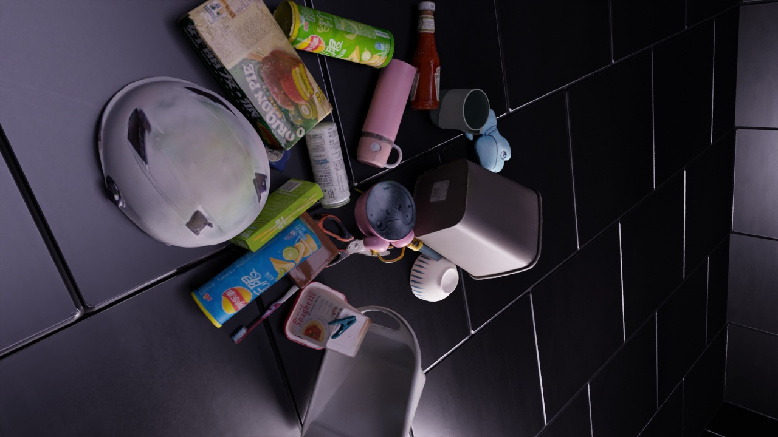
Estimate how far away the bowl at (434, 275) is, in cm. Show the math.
Edge pixels: (409, 278), (458, 278)
Physical size across the line of sight ≈ 10.9 cm
Apparent size = 458 − 409 = 49 px
Focal length ≈ 560 px
Distance = focal length × physical size / apparent size = 560 × 10.9 / 49 = 124.6 cm
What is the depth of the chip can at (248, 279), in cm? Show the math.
Edge pixels: (203, 313), (310, 228)
Physical size across the line of sight ≈ 22.1 cm
Apparent size = √((310 − 203)² + (313 − 228)²) = 137 px
Distance = focal length × physical size / apparent size = 560 × 22.1 / 137 = 90.3 cm
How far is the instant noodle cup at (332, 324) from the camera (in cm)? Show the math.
Edge pixels: (292, 307), (363, 339)
Physical size across the line of sight ≈ 14.2 cm
Apparent size = √((363 − 292)² + (339 − 307)²) = 78 px
Distance = focal length × physical size / apparent size = 560 × 14.2 / 78 = 101.9 cm
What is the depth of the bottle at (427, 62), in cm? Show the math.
Edge pixels: (430, 1), (422, 110)
Physical size across the line of sight ≈ 21.7 cm
Apparent size = √((430 − 422)² + (110 − 1)²) = 109 px
Distance = focal length × physical size / apparent size = 560 × 21.7 / 109 = 111.5 cm
